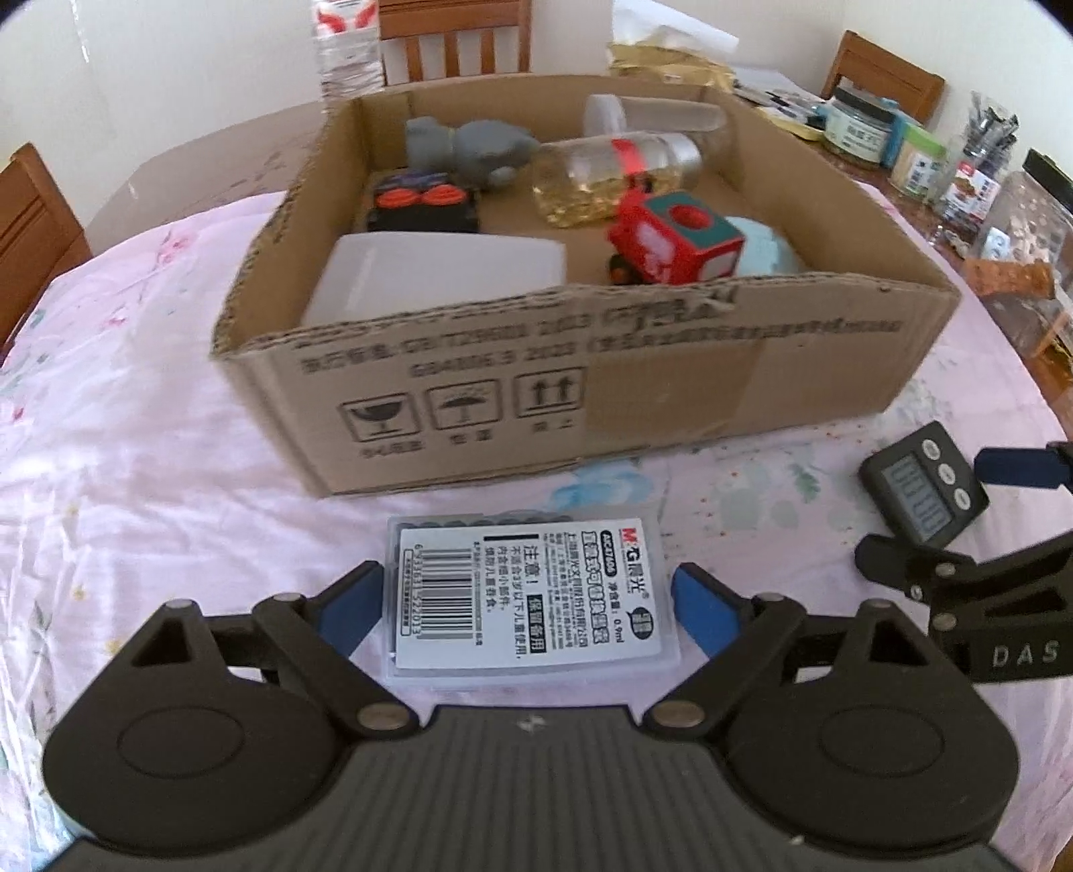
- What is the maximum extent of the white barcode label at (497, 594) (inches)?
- about 3.1in
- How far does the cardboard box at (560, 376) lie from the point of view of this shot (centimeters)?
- about 13.5cm
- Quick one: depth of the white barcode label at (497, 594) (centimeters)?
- about 14.3cm
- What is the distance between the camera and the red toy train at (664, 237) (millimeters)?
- about 162mm
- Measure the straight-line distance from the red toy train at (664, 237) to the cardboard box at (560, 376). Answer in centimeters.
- about 7.3cm
